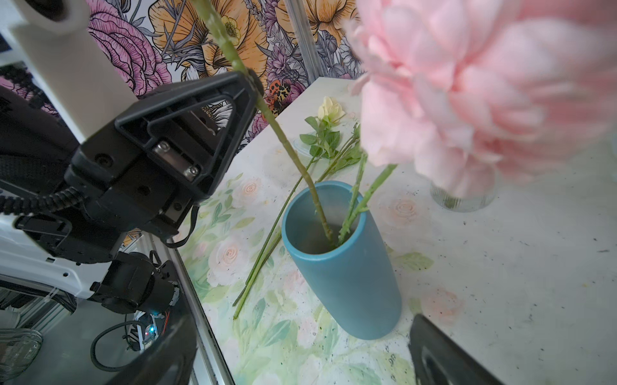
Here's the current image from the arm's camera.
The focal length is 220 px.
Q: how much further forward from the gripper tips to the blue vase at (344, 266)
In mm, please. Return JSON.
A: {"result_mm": 60}
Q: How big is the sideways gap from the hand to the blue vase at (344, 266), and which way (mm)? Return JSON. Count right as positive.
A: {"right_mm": 32}
